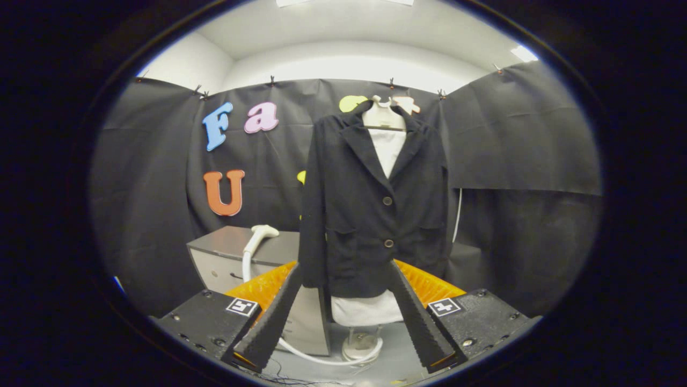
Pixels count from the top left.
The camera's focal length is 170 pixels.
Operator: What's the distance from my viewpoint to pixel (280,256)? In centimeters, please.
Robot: ~47.1 centimeters
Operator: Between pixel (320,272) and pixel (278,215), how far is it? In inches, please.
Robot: ~22.9 inches
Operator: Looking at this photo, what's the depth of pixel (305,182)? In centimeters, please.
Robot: ~44.7 centimeters
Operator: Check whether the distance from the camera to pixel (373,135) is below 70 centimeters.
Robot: yes
